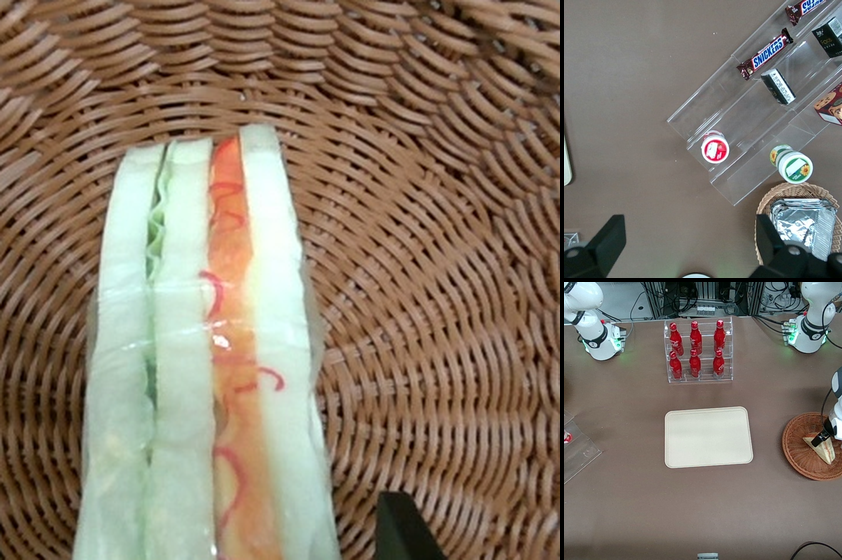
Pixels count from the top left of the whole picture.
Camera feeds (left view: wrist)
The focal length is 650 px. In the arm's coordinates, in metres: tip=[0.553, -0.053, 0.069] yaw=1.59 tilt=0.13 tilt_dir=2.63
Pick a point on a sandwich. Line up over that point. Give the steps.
Sandwich: at (201, 423)
Spot straight below the gripper: (190, 503)
Error right in the image ≈ 0.003 m
Error up in the image ≈ 0.029 m
Image right, in the arm's axes = (cos(yaw), sin(yaw)) = (cos(1.59), sin(1.59)) = (-0.019, 1.000)
Image up, in the arm's axes = (-sin(yaw), cos(yaw)) = (-1.000, -0.019)
Move = error right × image right + error up × image up = 0.003 × (-0.019, 1.000) + 0.029 × (-1.000, -0.019) = (-0.029, 0.002) m
Target = tip + move = (0.553, -0.053) + (-0.029, 0.002) = (0.524, -0.051) m
Distance to move = √((-0.029)² + 0.002²) = 0.029 m
Lined up to begin with (within 0.02 m)? 0.029 ≥ 0.02, so no
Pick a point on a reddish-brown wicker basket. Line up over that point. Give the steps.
Reddish-brown wicker basket: at (505, 218)
Spot straight below the gripper: (190, 503)
Error right in the image ≈ 0.106 m
Error up in the image ≈ 0.074 m
Image right, in the arm's axes = (cos(yaw), sin(yaw)) = (cos(1.59), sin(1.59)) = (-0.019, 1.000)
Image up, in the arm's axes = (-sin(yaw), cos(yaw)) = (-1.000, -0.019)
Move = error right × image right + error up × image up = 0.106 × (-0.019, 1.000) + 0.074 × (-1.000, -0.019) = (-0.076, 0.105) m
Target = tip + move = (0.553, -0.053) + (-0.076, 0.105) = (0.477, 0.052) m
Distance to move = √((-0.076)² + 0.105²) = 0.130 m
Lined up to begin with (within 0.02 m)? 0.130 ≥ 0.02, so no
